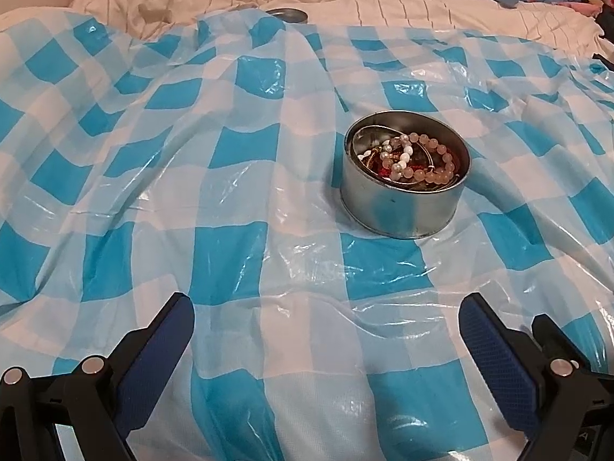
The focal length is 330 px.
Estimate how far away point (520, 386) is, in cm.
6.6
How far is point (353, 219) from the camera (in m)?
0.253
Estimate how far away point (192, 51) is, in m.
0.447
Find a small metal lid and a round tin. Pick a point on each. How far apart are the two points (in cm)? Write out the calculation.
Small metal lid: pixel (295, 16), depth ≈ 61.9 cm
Round tin: pixel (387, 209), depth ≈ 22.6 cm
Offset in the image plane ≈ 41.6 cm
Depth offset = 61.9 - 22.6 = 39.3 cm
Straight-line distance = sqrt(offset in the image plane^2 + depth offset^2) = sqrt(41.6^2 + 39.3^2) = 57.2 cm
